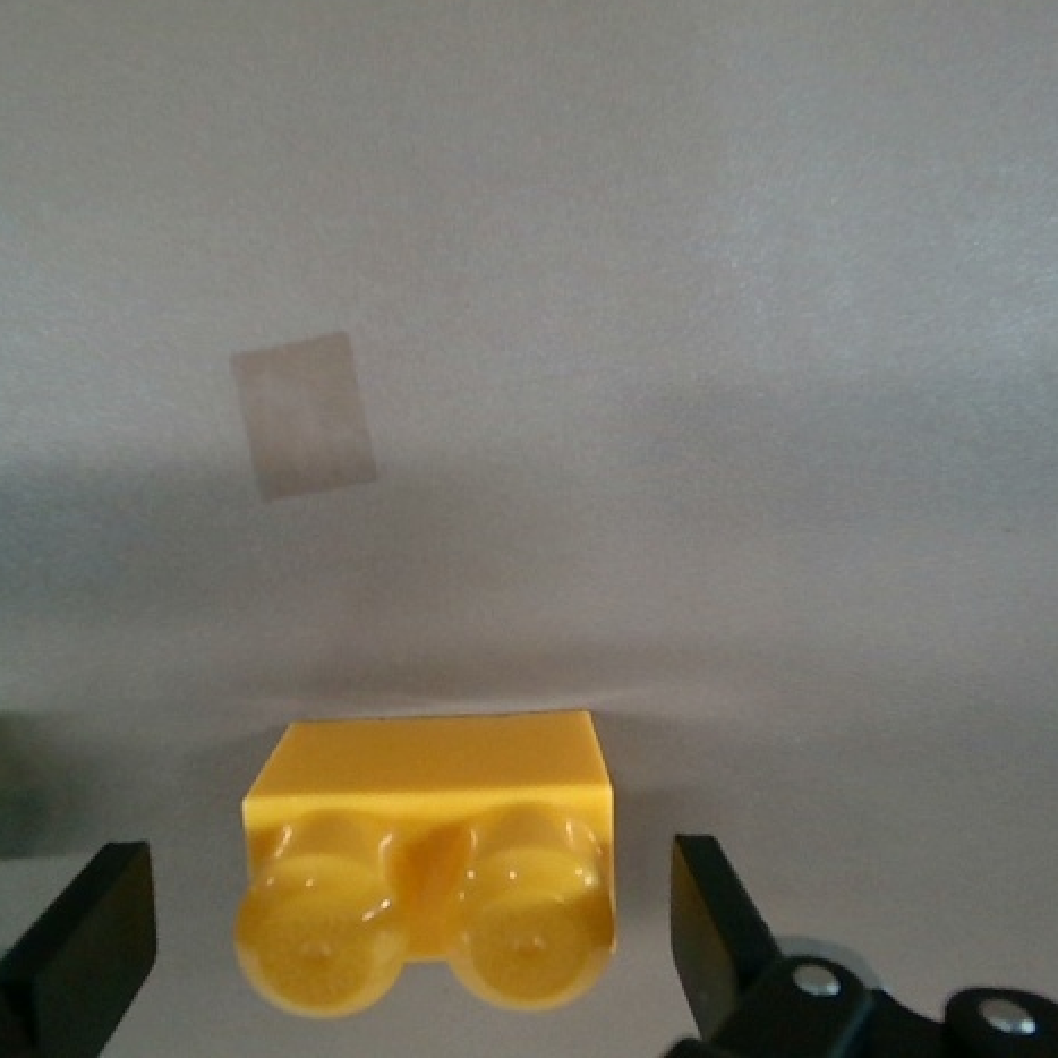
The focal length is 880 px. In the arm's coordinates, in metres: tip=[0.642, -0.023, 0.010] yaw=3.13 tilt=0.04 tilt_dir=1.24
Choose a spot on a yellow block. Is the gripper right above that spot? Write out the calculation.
Yellow block: at (451, 841)
Where the gripper would land: (416, 856)
Error right in the picture: about 0.008 m
Error up in the picture: about 0.011 m
Picture right, in the arm's axes = (cos(yaw), sin(yaw)) = (cos(3.13), sin(3.13)) = (-1.000, 0.012)
Picture up, in the arm's axes = (-sin(yaw), cos(yaw)) = (-0.012, -1.000)
Move = error right * picture right + error up * picture up = 0.008 * (-1.000, 0.012) + 0.011 * (-0.012, -1.000) = (-0.008, -0.011) m
Goal = tip + move = (0.642, -0.023) + (-0.008, -0.011) = (0.634, -0.034) m
Length of the move = sqrt((-0.008)^2 + (-0.011)^2) = 0.014 m
Lined up (within 0.02 m)? 0.014 < 0.02, so yes
